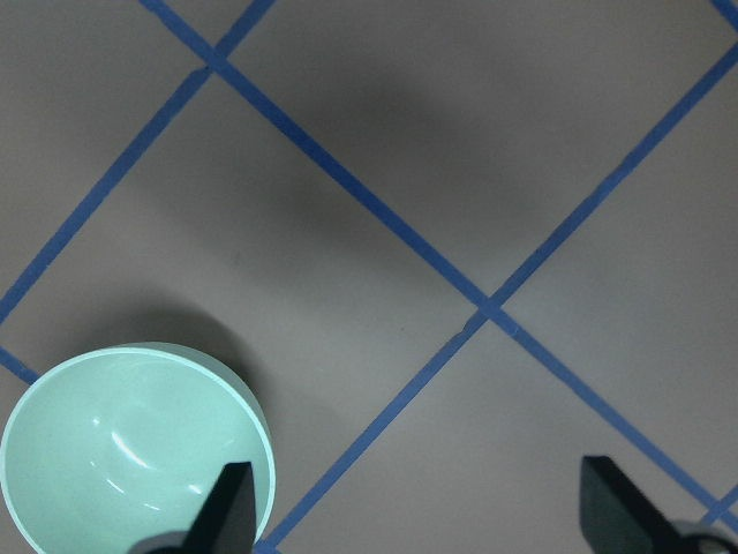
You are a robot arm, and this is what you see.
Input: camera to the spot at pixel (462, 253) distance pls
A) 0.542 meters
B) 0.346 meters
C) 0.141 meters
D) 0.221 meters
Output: B
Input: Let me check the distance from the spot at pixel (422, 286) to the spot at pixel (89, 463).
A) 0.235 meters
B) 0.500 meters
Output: A
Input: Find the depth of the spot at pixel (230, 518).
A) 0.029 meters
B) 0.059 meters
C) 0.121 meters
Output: C
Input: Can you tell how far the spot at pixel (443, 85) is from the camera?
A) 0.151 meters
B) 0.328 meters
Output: B
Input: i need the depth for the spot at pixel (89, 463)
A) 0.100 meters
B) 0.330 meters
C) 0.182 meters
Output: B
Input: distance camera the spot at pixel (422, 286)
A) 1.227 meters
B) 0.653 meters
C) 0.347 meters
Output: C
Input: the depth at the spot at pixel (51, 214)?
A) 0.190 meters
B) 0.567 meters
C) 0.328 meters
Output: C
